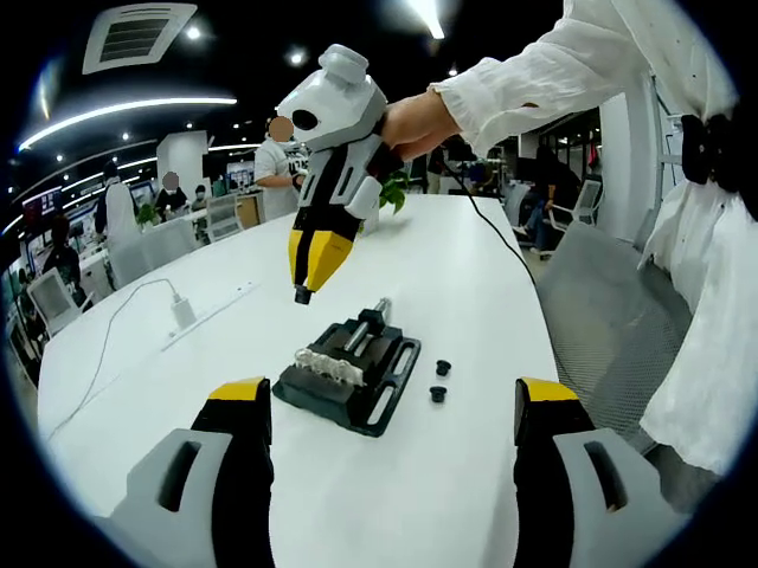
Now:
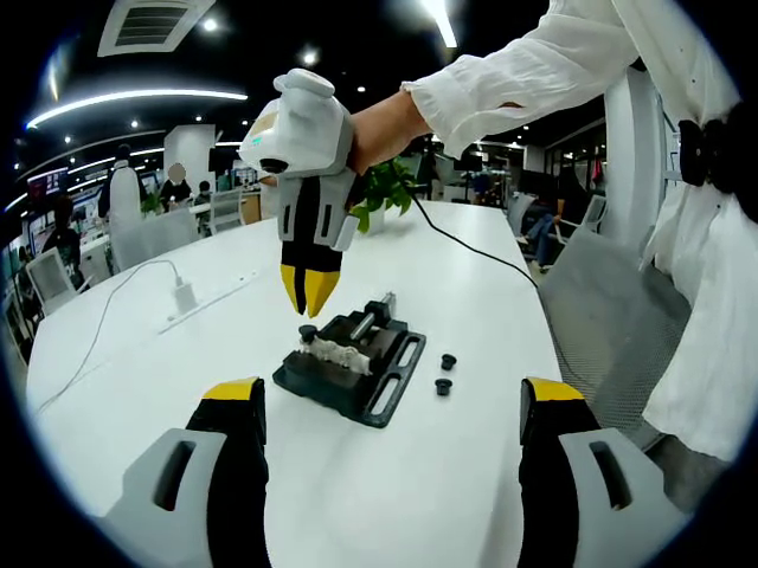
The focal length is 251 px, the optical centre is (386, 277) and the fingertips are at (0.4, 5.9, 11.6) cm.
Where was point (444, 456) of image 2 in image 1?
[439, 463]
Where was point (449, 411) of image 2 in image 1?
[444, 418]
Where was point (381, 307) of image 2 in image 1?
[375, 314]
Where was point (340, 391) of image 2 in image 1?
[335, 403]
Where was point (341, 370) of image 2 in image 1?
[335, 384]
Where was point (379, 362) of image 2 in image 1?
[374, 372]
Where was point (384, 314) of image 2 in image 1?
[378, 321]
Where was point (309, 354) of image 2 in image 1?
[305, 367]
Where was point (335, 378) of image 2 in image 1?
[330, 391]
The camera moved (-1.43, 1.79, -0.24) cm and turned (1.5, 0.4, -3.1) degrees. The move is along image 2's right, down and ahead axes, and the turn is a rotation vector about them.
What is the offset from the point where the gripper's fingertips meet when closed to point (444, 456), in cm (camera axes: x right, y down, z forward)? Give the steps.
In image 1: (439, 463)
Lens distortion: too large to triangulate
Depth by eye: about 17.6 cm
Right of the camera: about 5.1 cm
Down from the camera: about 15.8 cm
From the fingertips = (right, down, depth) - fingertips = (5.1, 15.8, 17.6) - (0.4, 5.9, 11.6) = (4.7, 9.9, 6.0) cm
Between the fingers? no
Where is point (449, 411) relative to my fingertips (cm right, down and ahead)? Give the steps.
In image 1: (444, 418)
Lens distortion: too large to triangulate
Depth by eye: about 22.7 cm
Right of the camera: about 6.5 cm
Down from the camera: about 13.8 cm
From the fingertips = (right, down, depth) - fingertips = (6.5, 13.8, 22.7) - (0.4, 5.9, 11.6) = (6.1, 7.9, 11.1) cm
Between the fingers? no
